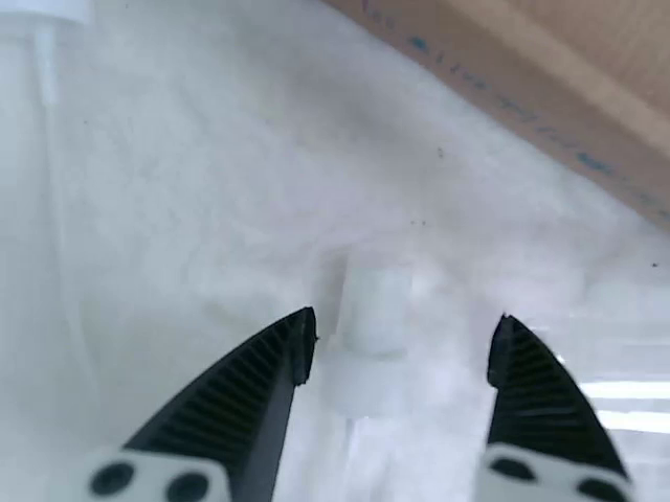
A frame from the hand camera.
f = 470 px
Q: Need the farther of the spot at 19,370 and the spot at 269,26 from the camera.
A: the spot at 19,370
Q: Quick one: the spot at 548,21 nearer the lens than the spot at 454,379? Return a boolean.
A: true
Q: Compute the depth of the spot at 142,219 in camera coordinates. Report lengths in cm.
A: Estimated at 15.8 centimetres.
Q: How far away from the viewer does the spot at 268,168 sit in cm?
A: It's about 15.3 centimetres away.
